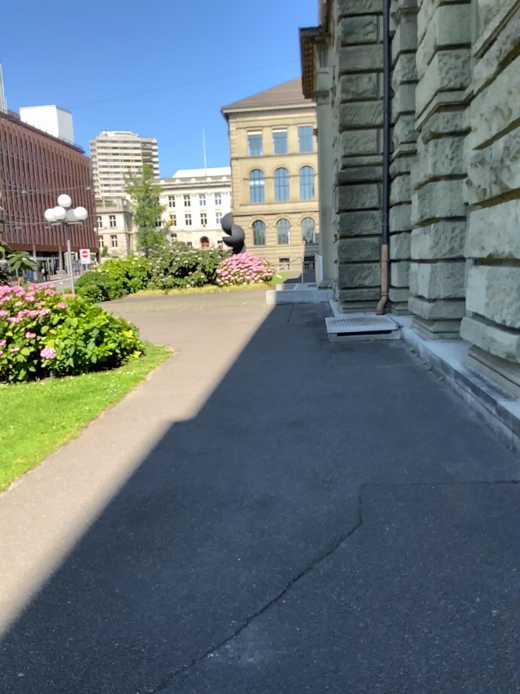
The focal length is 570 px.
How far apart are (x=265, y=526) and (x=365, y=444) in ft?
4.64

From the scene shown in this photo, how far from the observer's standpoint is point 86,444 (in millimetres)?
4758

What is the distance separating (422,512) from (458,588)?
718 mm

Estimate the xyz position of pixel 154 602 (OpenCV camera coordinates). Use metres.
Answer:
(-0.46, 1.16, 2.52)

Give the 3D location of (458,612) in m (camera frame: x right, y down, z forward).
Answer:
(0.81, 1.12, 2.33)

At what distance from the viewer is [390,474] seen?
3.75 metres

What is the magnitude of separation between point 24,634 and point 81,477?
1719mm

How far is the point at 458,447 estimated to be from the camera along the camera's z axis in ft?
13.6

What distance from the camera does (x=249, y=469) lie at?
13.0 feet

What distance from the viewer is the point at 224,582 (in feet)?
8.66

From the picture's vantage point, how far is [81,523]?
331 centimetres

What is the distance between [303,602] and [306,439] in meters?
2.06

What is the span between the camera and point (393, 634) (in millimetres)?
2232

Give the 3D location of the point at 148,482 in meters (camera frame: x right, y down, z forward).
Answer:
(-0.74, 0.96, 3.83)

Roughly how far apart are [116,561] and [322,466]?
160 centimetres

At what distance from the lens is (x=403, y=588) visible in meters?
2.52

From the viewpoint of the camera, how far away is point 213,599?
2.52 metres
